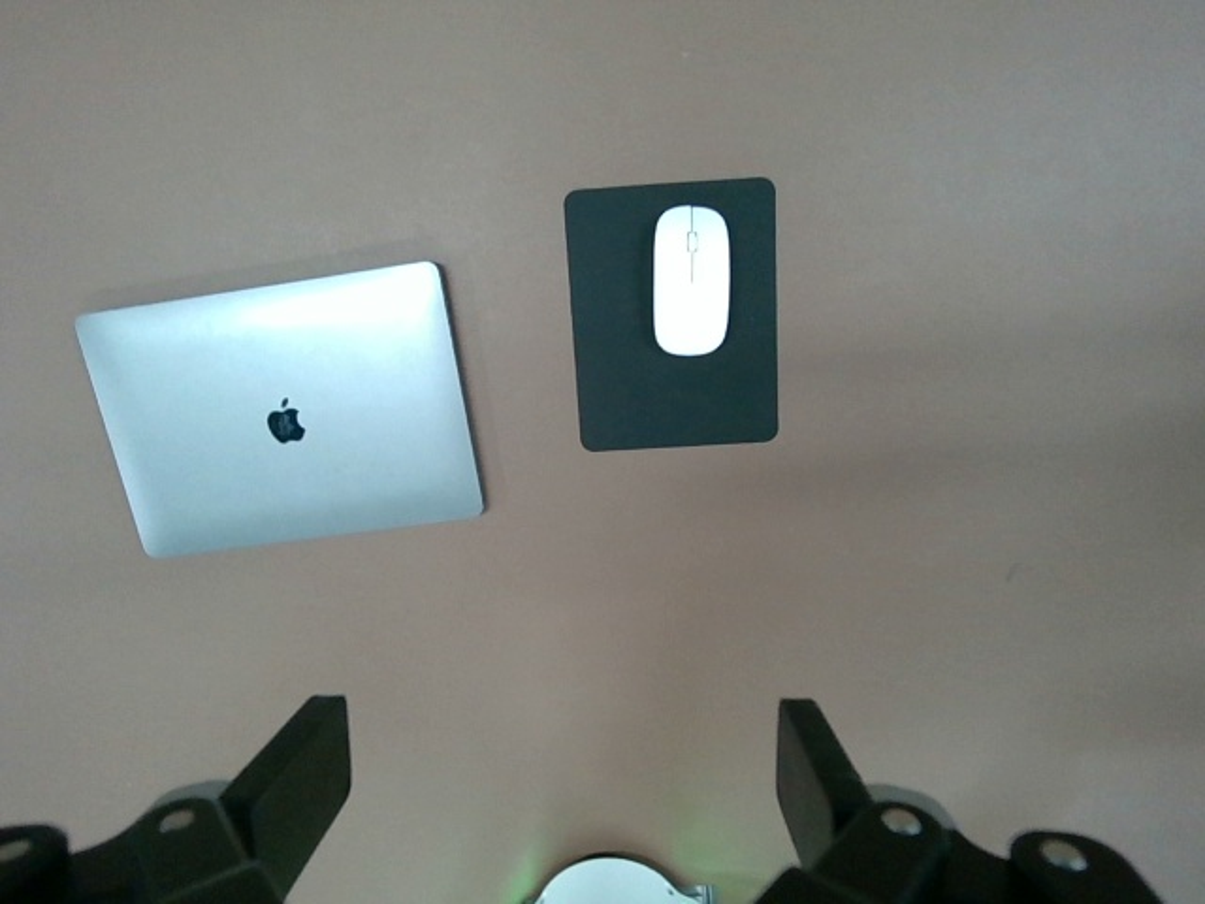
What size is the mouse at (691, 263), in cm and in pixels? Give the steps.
Real size ≈ 11.2 cm
Edge pixels: (691, 206), (691, 355)
Size in the image = 355 − 206 = 149 px
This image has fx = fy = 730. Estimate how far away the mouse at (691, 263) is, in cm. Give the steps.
Distance = focal length × real size / size in the image = 730 × 11.2 / 149 = 54.9 cm
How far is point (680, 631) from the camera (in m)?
0.654
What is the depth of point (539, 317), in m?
0.591
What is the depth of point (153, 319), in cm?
59.1
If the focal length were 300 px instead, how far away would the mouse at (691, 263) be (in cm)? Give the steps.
Distance = focal length × real size / size in the image = 300 × 11.2 / 149 = 22.6 cm
